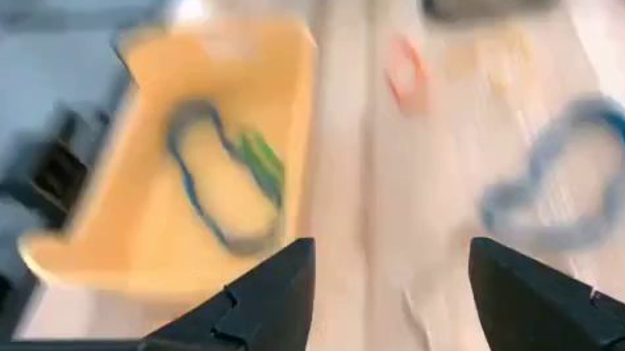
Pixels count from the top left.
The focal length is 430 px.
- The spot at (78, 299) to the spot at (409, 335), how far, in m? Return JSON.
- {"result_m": 0.224}
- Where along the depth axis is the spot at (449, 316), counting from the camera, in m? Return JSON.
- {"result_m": 0.250}
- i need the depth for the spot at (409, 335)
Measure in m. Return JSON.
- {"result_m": 0.249}
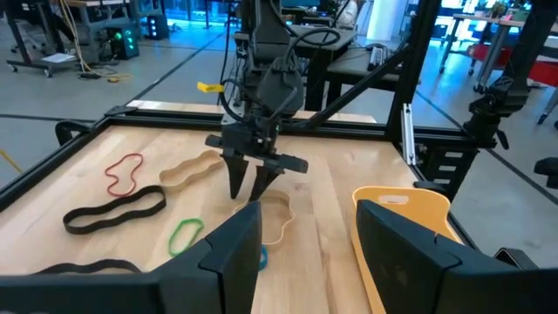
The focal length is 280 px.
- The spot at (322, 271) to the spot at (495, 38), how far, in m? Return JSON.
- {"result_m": 4.753}
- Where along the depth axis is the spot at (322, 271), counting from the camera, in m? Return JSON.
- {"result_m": 0.378}
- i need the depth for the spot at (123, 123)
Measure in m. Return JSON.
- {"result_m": 0.705}
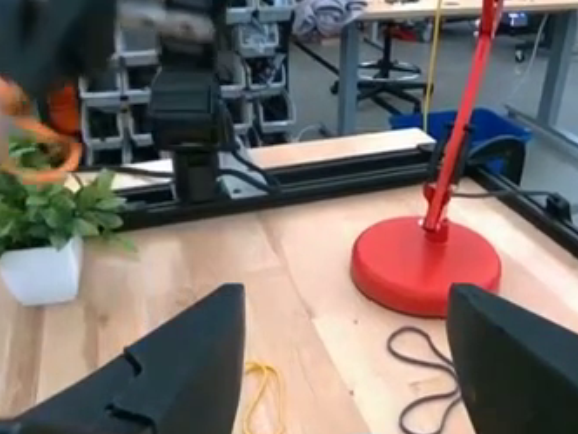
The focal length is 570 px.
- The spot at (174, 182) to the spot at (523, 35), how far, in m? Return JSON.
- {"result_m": 4.406}
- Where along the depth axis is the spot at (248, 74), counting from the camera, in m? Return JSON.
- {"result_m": 2.195}
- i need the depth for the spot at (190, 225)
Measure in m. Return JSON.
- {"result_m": 0.655}
